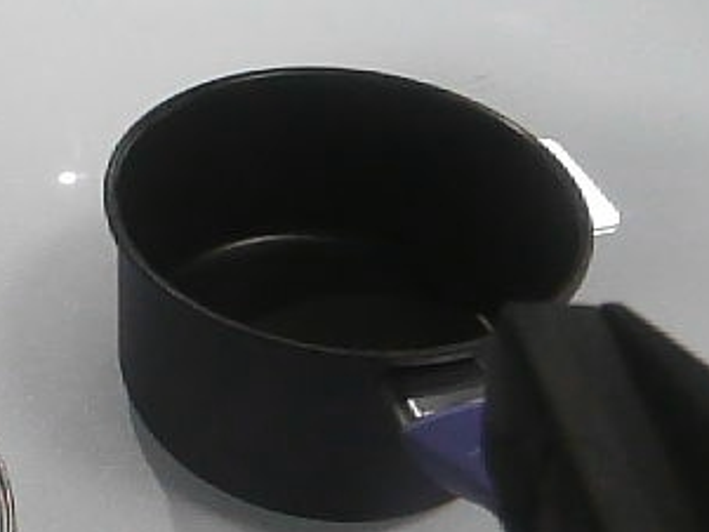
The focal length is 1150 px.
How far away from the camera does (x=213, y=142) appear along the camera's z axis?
46.6cm

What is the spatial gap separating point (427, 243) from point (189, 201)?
101mm

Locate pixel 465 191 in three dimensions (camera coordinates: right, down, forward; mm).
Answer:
(44, -30, 466)

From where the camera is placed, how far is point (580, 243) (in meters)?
0.392

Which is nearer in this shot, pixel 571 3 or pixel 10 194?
pixel 10 194

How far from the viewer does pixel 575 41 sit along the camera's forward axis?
69.8 cm

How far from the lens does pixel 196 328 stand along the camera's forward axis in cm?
35.9

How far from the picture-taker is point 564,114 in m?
0.631

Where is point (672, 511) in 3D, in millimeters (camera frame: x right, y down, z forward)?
(23, 17, 91)

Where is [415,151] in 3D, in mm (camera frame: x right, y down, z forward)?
(25, -46, 473)

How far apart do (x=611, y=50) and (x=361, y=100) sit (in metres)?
0.275

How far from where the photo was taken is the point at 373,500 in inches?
15.67

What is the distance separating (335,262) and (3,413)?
15.6 centimetres

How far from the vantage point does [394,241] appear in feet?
1.649

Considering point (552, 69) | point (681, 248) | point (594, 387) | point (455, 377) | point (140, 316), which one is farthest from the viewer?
point (552, 69)

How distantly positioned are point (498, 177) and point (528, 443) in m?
0.352

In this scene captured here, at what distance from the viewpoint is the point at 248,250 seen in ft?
1.663

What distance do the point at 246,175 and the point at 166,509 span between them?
0.146 metres

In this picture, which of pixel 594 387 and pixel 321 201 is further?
pixel 321 201

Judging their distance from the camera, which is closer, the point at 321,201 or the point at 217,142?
the point at 217,142

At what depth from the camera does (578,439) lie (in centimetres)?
9.7

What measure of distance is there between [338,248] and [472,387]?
0.164m

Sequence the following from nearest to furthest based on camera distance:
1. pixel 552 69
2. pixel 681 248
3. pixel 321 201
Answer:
pixel 321 201 → pixel 681 248 → pixel 552 69
